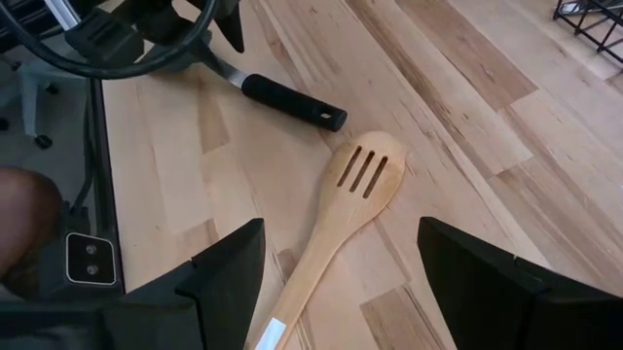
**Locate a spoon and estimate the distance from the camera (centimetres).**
(360, 185), 26.5 centimetres

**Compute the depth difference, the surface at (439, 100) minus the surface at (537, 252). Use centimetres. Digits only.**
6.8

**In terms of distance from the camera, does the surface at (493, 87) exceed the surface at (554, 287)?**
Yes.

